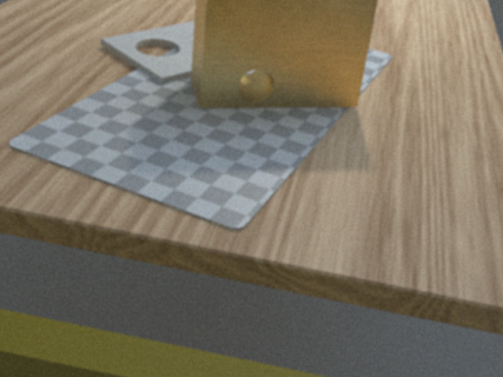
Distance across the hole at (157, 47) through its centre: 5.3 cm
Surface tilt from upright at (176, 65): 89°
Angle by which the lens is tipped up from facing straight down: 56°
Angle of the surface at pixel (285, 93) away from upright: 0°
